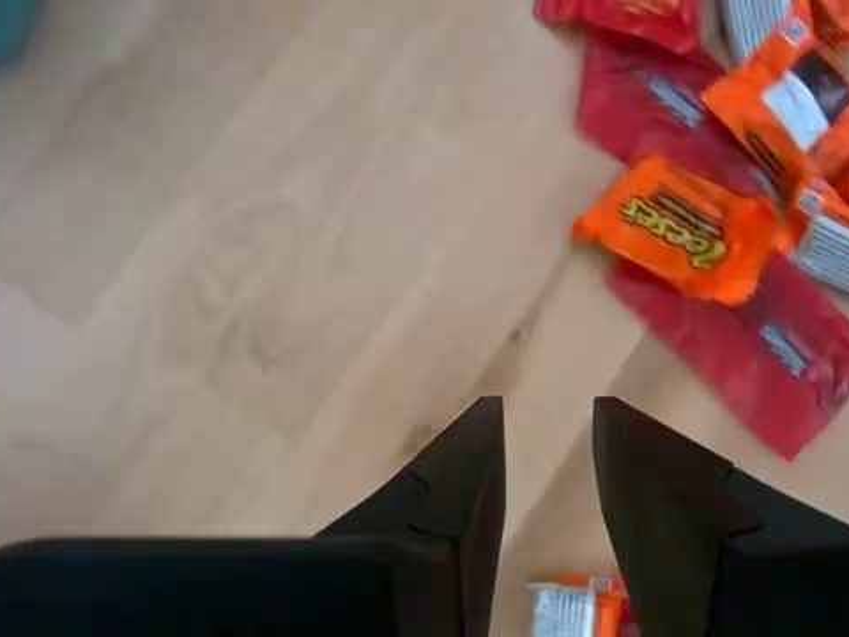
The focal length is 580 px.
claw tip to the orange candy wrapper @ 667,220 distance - 0.144 m
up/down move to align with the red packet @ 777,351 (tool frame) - 0.036 m down
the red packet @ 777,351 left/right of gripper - right
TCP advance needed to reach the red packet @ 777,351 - 0.123 m
